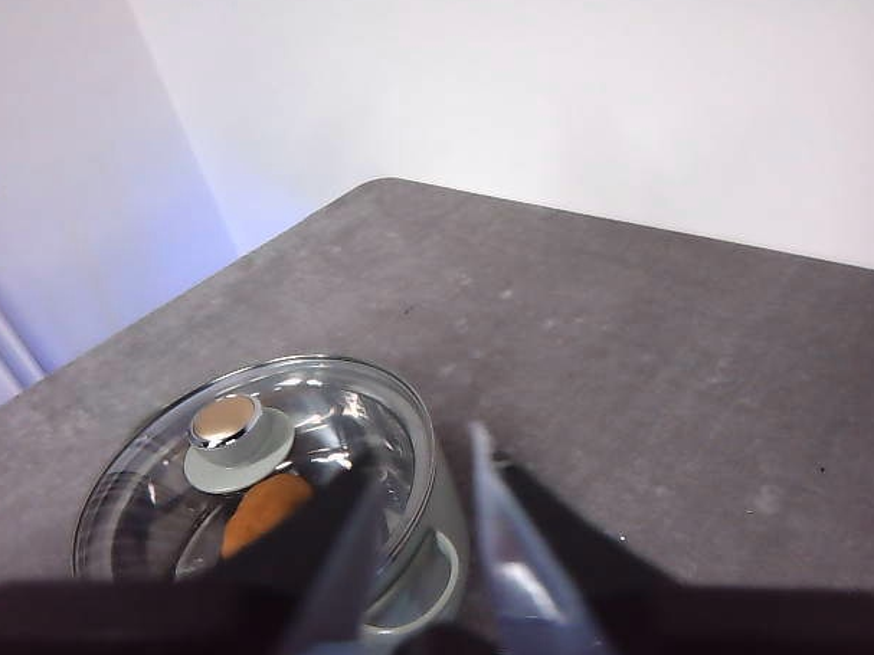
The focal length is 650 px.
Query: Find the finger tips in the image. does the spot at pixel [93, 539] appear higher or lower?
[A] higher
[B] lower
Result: [B]
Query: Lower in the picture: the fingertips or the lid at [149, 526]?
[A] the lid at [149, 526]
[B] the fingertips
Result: [A]
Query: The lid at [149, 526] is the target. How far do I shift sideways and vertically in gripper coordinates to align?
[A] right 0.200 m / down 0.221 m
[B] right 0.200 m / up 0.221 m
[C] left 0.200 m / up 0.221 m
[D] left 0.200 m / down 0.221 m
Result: [D]
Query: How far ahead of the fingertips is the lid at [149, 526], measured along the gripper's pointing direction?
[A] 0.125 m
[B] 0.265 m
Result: [B]
